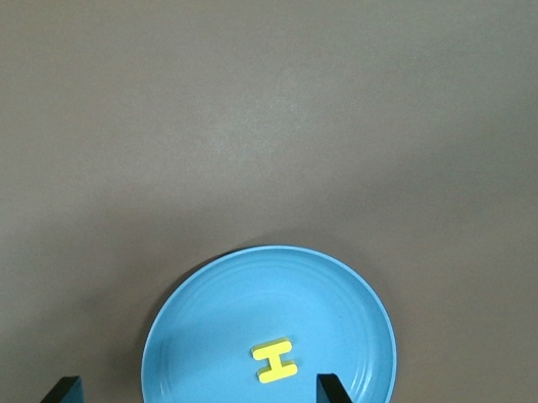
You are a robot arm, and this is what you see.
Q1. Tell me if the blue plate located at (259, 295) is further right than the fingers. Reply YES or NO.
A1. YES

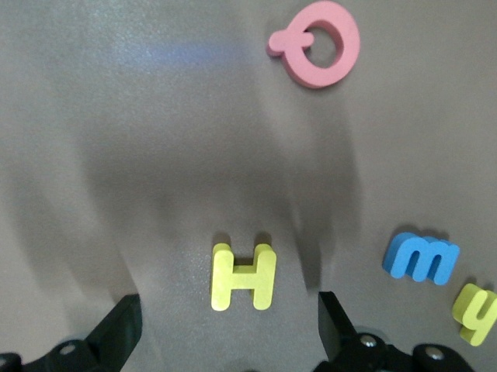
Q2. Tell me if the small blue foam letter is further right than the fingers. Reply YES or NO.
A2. YES

